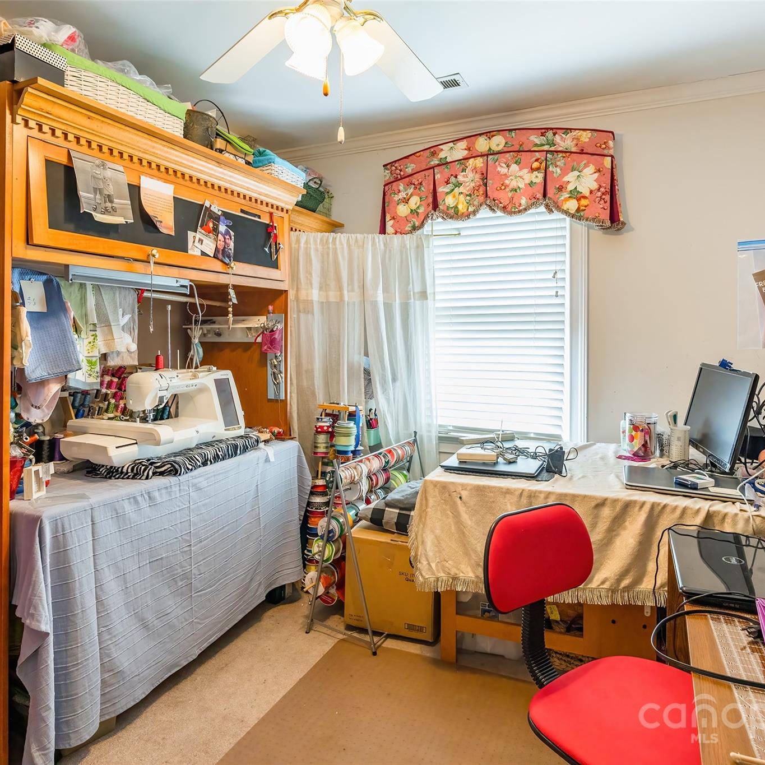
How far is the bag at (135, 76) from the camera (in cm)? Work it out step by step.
Edges: (95, 60), (173, 97)
Physical size ≈ 31.2 cm
Size in pixels = √((173 - 95)² + (97 - 60)²) = 86 px
Focal length ≈ 510 px
Depth = focal length × physical size / size in pixels = 510 × 31.2 / 86 = 185.0 cm
